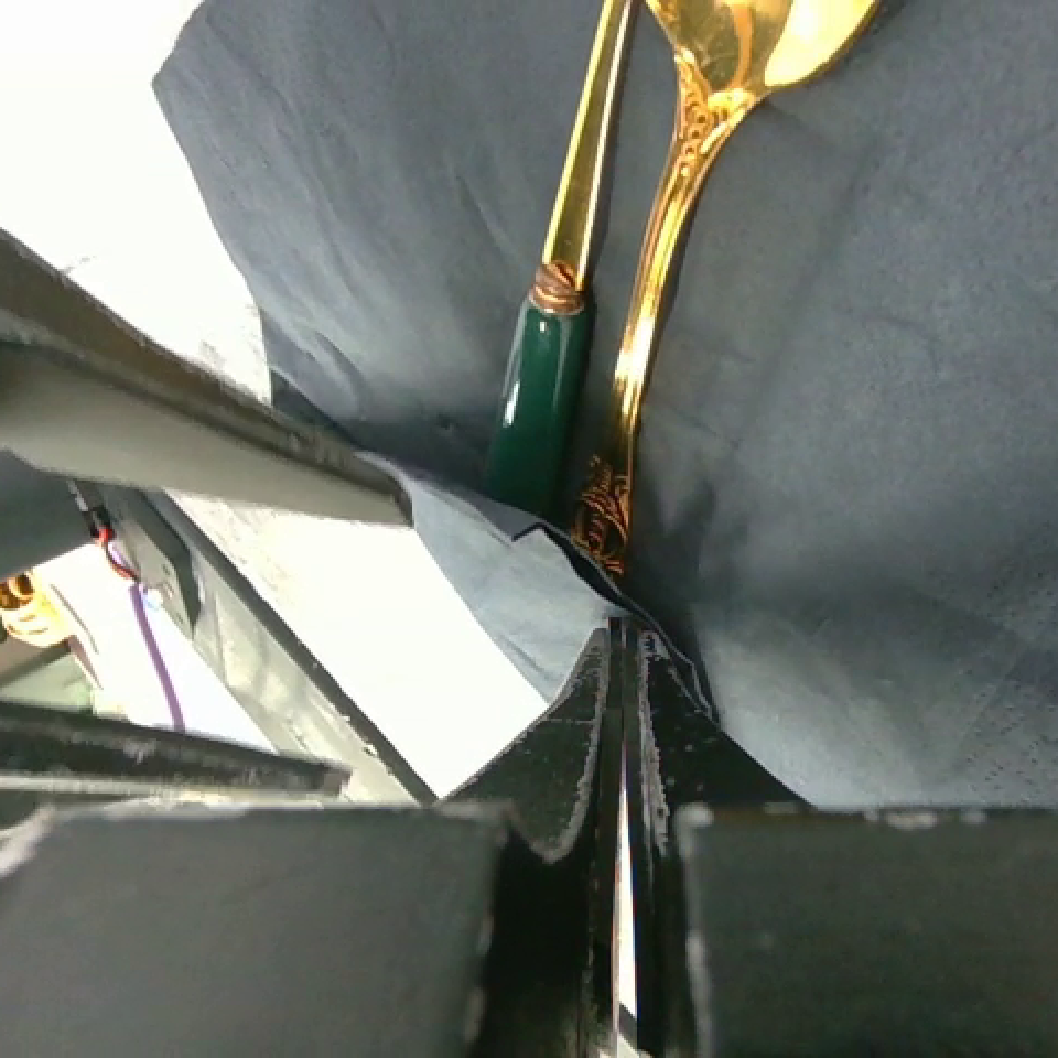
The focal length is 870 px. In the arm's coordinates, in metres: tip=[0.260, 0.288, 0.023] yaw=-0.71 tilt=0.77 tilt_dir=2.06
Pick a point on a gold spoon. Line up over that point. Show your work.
Gold spoon: at (741, 49)
Spot straight below the gripper: (662, 623)
Offset right in the image ≈ 0.013 m
Offset up in the image ≈ 0.093 m
Image right, in the arm's axes = (cos(yaw), sin(yaw)) = (cos(-0.71), sin(-0.71)) = (0.758, -0.652)
Image up, in the arm's axes = (-sin(yaw), cos(yaw)) = (0.652, 0.758)
Move = offset right · image right + offset up · image up = 0.013 · (0.758, -0.652) + 0.093 · (0.652, 0.758) = (0.070, 0.062) m
Target = tip + move = (0.260, 0.288) + (0.070, 0.062) = (0.330, 0.350) m
Length of the move = √(0.070² + 0.062²) = 0.094 m
Lined up to begin with (within 0.02 m)? 0.094 ≥ 0.02, so no
